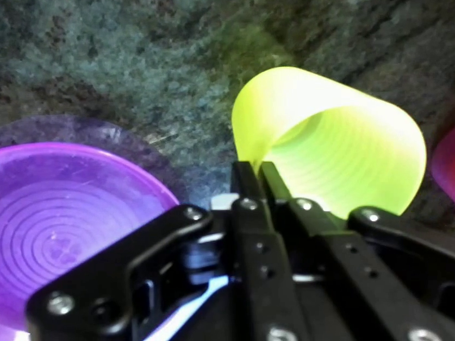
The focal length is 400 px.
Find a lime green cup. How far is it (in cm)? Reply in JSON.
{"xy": [345, 162], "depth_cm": 21.1}
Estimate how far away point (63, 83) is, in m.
0.235
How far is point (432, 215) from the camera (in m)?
0.306
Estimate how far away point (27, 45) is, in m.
0.223
